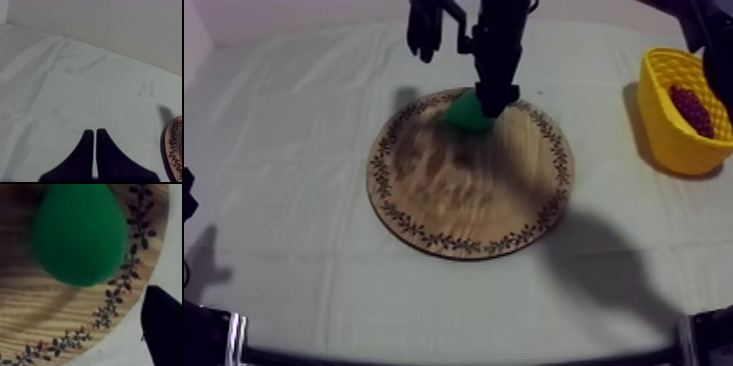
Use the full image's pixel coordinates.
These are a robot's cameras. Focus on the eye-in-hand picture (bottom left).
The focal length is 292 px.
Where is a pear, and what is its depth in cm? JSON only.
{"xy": [77, 226], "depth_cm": 16.6}
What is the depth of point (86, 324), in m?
0.232
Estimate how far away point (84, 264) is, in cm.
17.1
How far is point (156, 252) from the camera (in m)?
0.221
